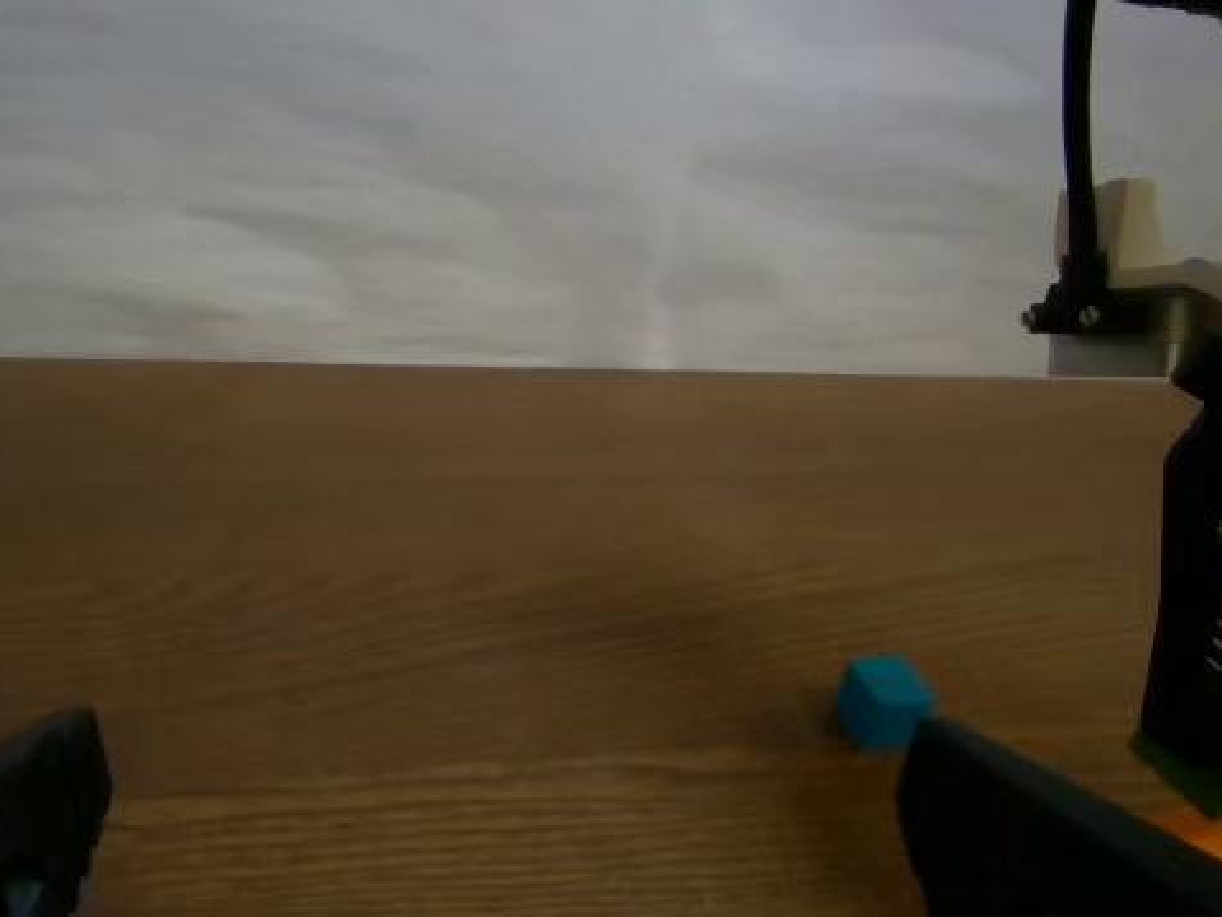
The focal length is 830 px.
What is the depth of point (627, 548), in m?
0.452
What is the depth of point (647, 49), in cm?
55.8
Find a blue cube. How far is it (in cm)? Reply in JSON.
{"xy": [887, 699], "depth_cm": 33.1}
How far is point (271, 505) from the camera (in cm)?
45.7
